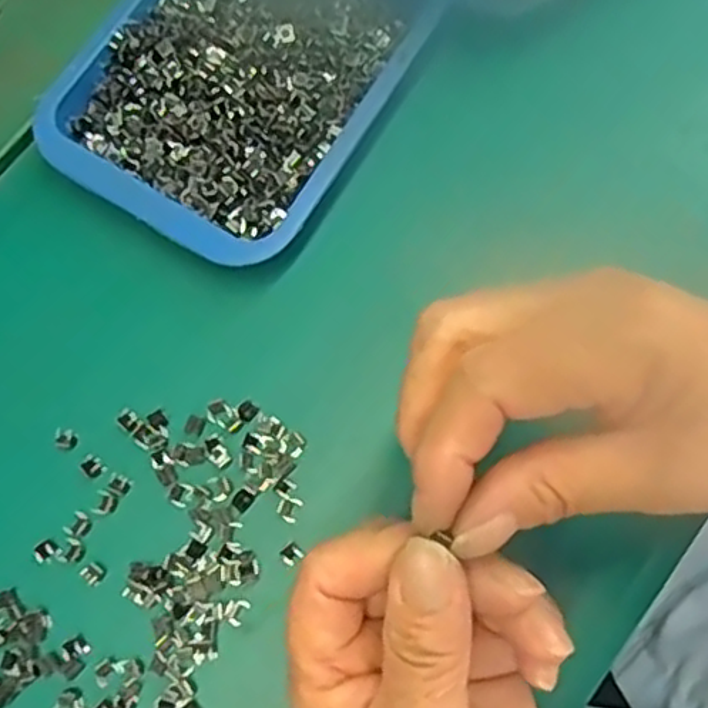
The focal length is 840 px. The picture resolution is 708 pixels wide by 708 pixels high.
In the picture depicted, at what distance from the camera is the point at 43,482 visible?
12.42 inches

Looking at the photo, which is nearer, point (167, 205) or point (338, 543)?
point (338, 543)

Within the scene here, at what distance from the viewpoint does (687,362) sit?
0.196m

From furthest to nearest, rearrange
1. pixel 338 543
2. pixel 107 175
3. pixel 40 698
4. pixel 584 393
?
pixel 107 175
pixel 40 698
pixel 338 543
pixel 584 393

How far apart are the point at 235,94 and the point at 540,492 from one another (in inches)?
7.97

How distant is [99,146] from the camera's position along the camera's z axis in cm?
33.3

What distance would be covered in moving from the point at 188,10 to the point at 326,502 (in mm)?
205

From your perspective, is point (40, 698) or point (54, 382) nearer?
point (40, 698)

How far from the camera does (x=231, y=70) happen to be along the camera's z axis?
1.082 feet

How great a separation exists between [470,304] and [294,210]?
4.91 inches

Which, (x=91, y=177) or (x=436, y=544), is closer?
(x=436, y=544)

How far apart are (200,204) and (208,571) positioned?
0.445ft

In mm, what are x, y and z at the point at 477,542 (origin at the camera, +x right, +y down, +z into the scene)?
(31, 47, 210)

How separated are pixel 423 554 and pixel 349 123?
0.183m

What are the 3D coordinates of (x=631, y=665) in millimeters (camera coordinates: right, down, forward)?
(139, 156, 419)

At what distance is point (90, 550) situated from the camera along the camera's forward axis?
0.308m

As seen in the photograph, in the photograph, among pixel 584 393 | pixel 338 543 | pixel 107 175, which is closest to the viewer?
pixel 584 393

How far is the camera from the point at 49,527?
31.0 cm

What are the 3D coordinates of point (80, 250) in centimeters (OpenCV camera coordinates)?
(-11.1, -4.2, 34.5)

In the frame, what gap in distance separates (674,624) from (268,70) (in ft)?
1.063

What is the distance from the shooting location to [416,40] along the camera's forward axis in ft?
1.074

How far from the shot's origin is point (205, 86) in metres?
0.331

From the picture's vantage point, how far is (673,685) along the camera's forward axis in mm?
389
